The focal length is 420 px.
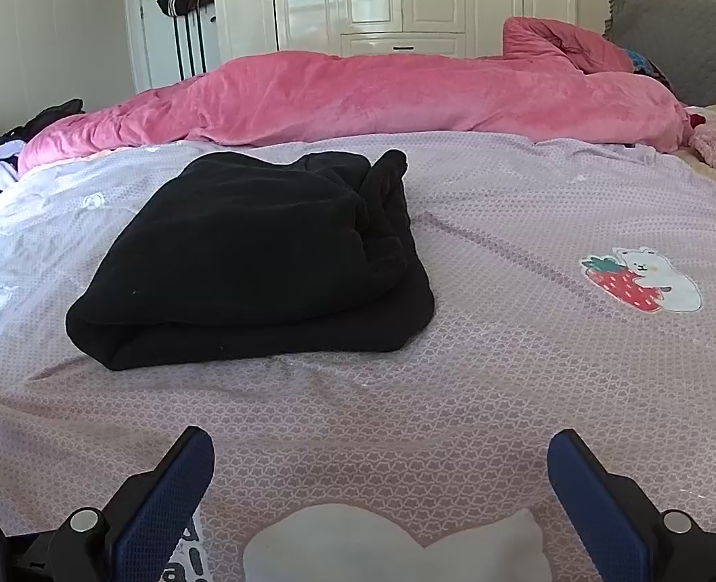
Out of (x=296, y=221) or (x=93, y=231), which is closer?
(x=296, y=221)

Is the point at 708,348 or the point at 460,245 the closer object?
the point at 708,348

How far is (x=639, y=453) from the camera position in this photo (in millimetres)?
127

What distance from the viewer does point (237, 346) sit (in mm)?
206

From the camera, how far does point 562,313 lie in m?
0.214

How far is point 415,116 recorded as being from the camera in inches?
19.92

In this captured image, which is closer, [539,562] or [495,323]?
[539,562]

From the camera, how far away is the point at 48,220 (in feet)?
1.421

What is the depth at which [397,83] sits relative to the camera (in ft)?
1.624

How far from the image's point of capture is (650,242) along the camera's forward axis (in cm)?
28.7

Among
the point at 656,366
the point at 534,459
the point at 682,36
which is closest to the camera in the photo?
the point at 534,459

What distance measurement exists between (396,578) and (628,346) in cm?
16.6

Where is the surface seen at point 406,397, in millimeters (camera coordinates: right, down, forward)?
(21, 46, 173)

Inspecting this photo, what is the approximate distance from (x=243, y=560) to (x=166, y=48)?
3725 mm

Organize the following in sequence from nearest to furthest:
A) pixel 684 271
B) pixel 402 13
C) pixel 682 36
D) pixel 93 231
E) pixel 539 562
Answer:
pixel 539 562 < pixel 684 271 < pixel 93 231 < pixel 682 36 < pixel 402 13

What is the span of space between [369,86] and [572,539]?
531 millimetres

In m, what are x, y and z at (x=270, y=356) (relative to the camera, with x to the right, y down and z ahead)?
(-0.045, 0.033, 0.208)

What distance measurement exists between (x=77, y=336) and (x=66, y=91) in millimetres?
2902

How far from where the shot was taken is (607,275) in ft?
0.813

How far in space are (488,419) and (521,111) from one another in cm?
48.9

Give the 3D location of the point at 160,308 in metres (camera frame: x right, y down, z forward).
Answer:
(-0.101, 0.008, 0.195)

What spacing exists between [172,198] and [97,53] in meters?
3.204

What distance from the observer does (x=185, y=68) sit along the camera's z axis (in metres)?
2.873
